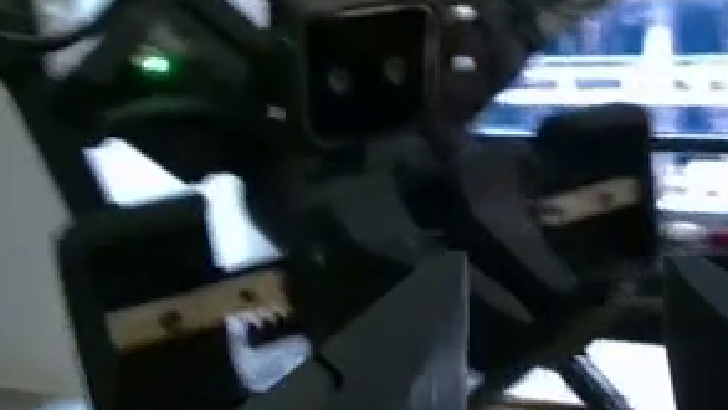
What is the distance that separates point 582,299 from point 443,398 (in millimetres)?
120

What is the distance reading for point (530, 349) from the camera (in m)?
0.195

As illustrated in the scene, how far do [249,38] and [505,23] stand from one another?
0.255 feet

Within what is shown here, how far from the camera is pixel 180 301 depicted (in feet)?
0.693

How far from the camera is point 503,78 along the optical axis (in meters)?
0.244

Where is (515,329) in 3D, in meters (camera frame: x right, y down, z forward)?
(0.037, 0.030, 0.193)

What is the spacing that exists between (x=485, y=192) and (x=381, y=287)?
1.34 inches

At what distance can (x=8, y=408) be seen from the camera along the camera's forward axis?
10.474ft

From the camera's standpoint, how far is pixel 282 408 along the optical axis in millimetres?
68

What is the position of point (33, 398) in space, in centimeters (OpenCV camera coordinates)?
(-119.1, 70.6, 326.2)

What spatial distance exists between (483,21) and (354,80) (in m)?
0.044

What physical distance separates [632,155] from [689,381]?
0.450 ft

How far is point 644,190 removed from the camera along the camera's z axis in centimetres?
21.8

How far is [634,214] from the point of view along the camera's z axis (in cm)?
21.9

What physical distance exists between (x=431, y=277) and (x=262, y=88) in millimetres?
165

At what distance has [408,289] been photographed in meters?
0.092

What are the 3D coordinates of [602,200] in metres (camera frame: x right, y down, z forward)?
(0.067, -0.001, 0.221)

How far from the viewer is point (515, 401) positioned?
738mm
